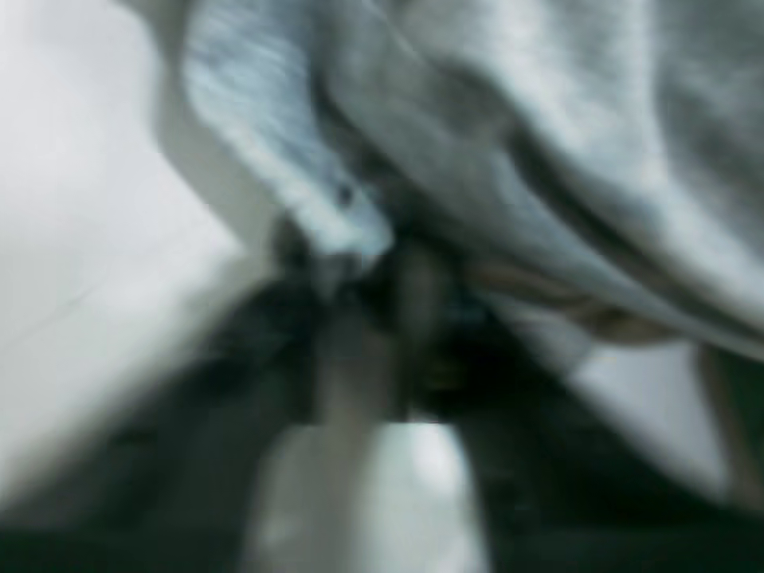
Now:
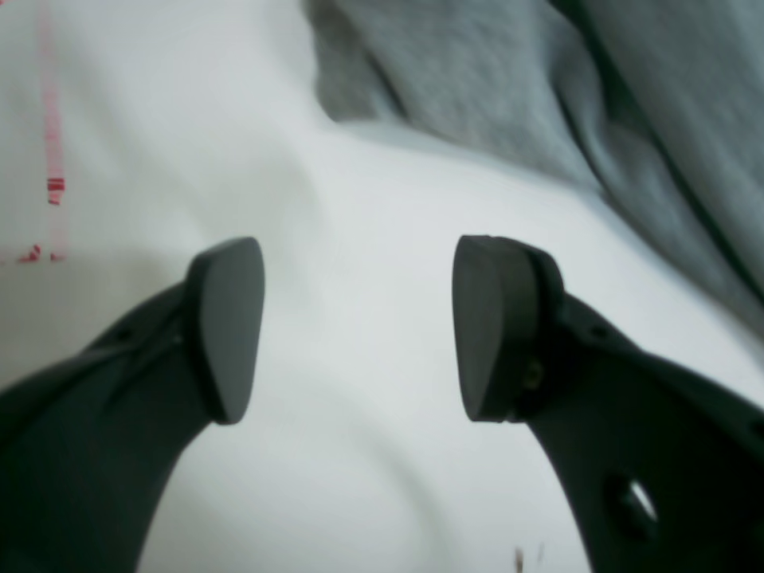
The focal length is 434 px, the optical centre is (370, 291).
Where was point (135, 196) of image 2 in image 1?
out of view
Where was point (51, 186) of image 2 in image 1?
out of view
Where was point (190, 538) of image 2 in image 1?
out of view
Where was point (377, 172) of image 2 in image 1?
out of view
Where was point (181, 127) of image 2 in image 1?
out of view
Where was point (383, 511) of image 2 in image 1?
out of view
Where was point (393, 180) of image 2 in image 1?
out of view
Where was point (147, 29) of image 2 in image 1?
out of view
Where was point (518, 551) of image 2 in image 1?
out of view
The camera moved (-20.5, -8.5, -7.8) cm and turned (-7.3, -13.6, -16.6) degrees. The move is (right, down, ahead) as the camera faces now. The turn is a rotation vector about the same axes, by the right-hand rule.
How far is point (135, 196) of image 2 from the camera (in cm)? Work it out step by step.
In image 1: out of view, so can't triangulate
Estimated depth ≈ 24.5 cm
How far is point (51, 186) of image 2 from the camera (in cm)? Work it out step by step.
In image 1: out of view, so can't triangulate
Estimated depth ≈ 25.2 cm
